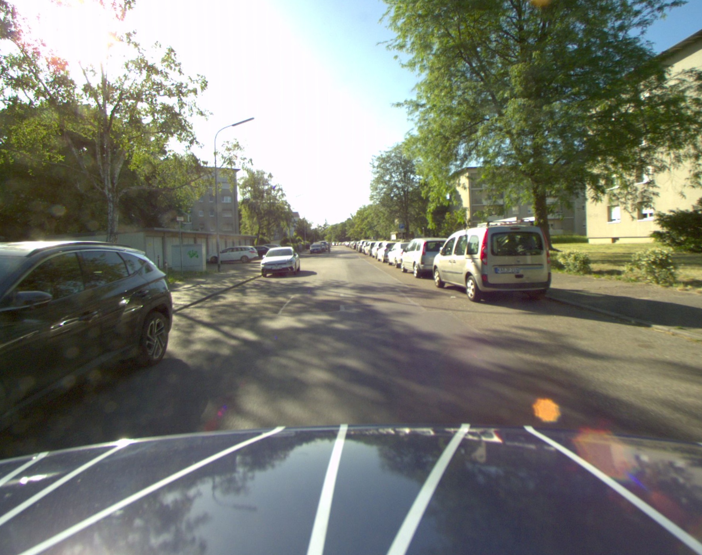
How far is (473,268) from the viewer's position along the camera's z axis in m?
8.53

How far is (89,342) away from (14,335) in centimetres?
84

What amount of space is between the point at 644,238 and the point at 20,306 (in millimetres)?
34535

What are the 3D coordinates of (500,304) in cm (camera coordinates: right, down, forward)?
(351, 61, 864)

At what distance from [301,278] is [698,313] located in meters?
13.4

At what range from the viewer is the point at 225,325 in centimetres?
770

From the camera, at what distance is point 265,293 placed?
40.2 ft

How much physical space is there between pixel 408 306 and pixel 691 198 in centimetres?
2559

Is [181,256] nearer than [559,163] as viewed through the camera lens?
No

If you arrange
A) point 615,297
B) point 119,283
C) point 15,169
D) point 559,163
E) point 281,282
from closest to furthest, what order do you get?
1. point 119,283
2. point 615,297
3. point 281,282
4. point 559,163
5. point 15,169

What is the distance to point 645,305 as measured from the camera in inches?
293

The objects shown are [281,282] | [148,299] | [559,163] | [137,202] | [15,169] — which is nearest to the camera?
[148,299]

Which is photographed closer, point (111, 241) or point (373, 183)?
point (111, 241)

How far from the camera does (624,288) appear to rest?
936 centimetres

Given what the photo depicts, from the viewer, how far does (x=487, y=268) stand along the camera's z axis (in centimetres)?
810

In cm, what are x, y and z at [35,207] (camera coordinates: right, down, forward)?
(-2153, -475, 2375)

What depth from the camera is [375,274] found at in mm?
16423

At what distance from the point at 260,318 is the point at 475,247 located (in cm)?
526

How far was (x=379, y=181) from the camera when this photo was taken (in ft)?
190

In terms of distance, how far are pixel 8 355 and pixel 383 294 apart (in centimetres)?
869

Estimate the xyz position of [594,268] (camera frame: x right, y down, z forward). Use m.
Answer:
(8.53, -0.35, 12.81)

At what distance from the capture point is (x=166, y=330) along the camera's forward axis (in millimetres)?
5207
